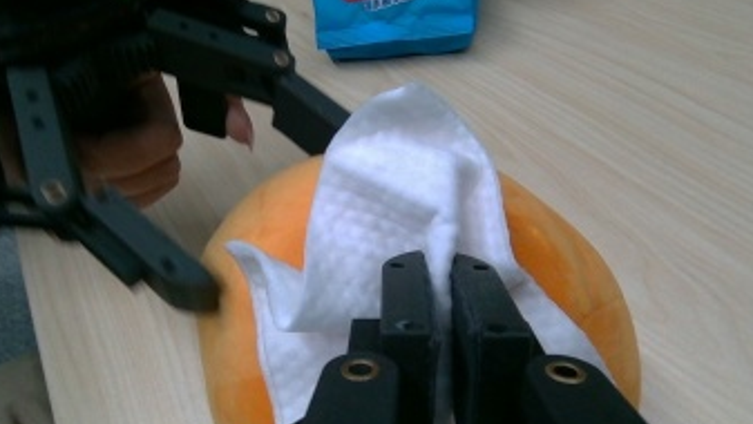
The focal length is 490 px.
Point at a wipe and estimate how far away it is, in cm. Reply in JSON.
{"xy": [407, 195], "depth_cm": 12.1}
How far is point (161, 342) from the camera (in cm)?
22.6
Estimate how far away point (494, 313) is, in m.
0.078
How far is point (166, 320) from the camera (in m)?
0.234
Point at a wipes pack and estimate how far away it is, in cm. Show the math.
Pixel: (374, 23)
Edges: (316, 24), (474, 24)
Apparent span = 474 - 316 = 158 px
True span: about 10.8 cm
Distance from the camera = focal length * true span / apparent span = 490 * 10.8 / 158 = 33.5 cm
